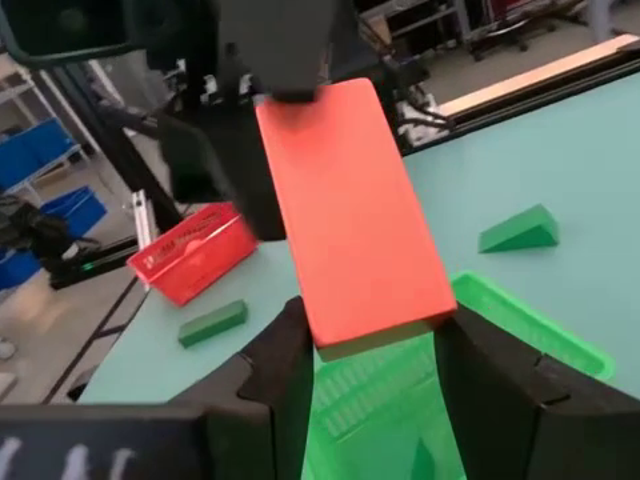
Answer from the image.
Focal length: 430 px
which direction does the small green block located at (528, 231) need to be dragged to reach the blue bin located at (78, 206), right or left?

left

Imagine the robot picked up the small green block located at (528, 231) and placed it at the blue bin located at (78, 206). Would it have moved the object closer to the camera or farther from the camera?

farther

